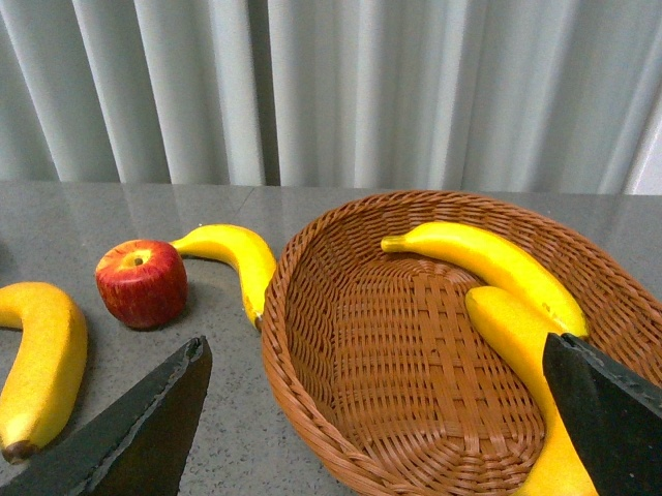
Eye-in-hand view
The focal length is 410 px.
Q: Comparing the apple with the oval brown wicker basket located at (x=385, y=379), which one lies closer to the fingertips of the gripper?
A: The oval brown wicker basket.
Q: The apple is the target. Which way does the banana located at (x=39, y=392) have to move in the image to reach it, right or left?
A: Right.
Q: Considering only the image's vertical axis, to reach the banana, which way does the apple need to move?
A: Down.
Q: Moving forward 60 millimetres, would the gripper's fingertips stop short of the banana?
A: Yep.
